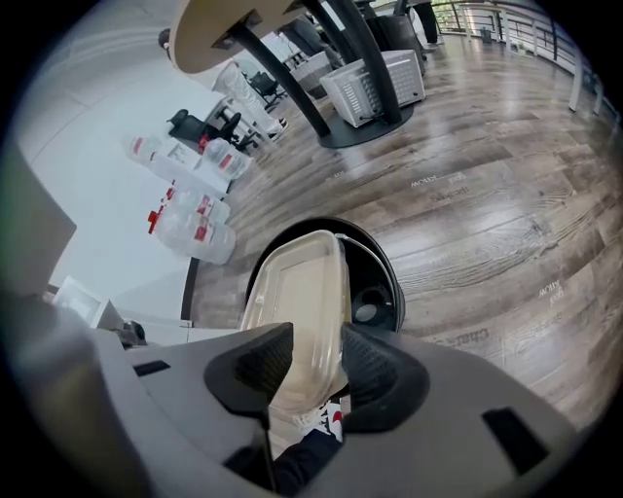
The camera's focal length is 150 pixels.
(1) Tell me the distance from the viewpoint to the surface at (x=232, y=234).
Solution: 92.4 centimeters.
(2) how far away is the surface at (x=302, y=205) from the camera in this shot
Solution: 66.1 centimeters.
(3) From this vantage point, how far off is the surface at (x=439, y=337)?
Solution: 25.3 centimeters.
(4) Tell me the distance from the camera to the surface at (x=422, y=174).
Solution: 39.3 centimeters.
(5) How far back from the lens is the surface at (x=207, y=170)?
Solution: 136.1 centimeters.
(6) How far away from the viewer does the surface at (x=260, y=147) sit?
Solution: 153.2 centimeters.
